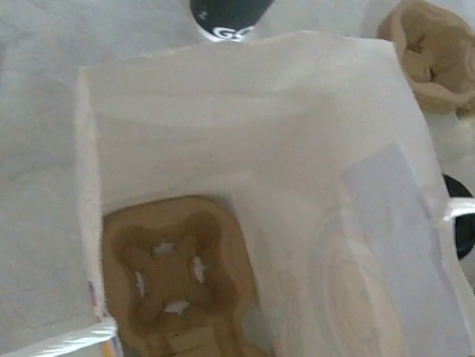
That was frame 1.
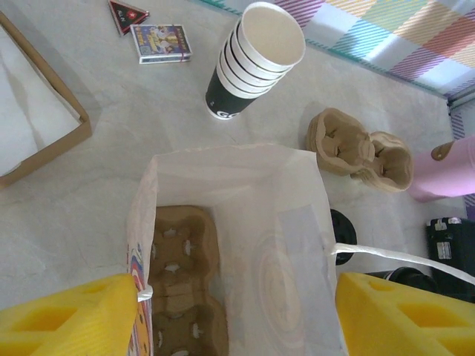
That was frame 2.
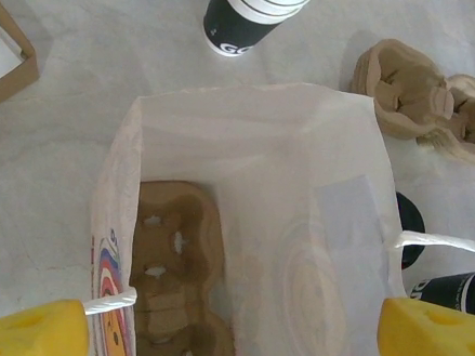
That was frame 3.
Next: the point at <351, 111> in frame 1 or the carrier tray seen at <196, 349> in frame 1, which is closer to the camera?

the point at <351, 111> in frame 1

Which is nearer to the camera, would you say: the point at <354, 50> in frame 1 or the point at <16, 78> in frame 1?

the point at <354, 50> in frame 1

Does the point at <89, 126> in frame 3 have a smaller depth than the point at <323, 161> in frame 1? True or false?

false

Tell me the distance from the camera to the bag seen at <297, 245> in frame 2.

229 mm

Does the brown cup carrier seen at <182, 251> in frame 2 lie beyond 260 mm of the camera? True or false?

true

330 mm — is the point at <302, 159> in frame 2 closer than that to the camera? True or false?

true

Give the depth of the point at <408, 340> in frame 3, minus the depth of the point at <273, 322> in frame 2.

-187 mm

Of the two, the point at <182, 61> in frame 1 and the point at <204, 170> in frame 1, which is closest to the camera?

the point at <182, 61> in frame 1

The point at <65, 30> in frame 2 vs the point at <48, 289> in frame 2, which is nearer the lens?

the point at <48, 289> in frame 2

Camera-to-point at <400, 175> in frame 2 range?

540 mm

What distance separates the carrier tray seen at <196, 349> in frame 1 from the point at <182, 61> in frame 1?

247 mm

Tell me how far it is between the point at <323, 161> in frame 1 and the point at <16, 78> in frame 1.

287 mm

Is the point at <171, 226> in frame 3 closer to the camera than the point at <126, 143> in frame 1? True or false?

false

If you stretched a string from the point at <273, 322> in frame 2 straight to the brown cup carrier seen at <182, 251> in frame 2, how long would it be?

181 mm

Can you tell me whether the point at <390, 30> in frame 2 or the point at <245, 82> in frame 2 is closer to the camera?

the point at <245, 82> in frame 2

